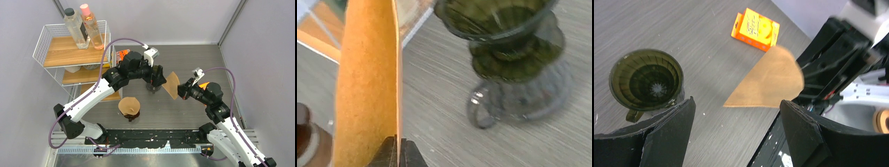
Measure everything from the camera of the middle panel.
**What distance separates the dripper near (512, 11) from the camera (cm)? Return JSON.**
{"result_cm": 34.0}

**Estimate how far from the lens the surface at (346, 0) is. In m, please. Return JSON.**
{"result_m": 0.541}

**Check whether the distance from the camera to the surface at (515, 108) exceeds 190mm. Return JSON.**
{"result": true}

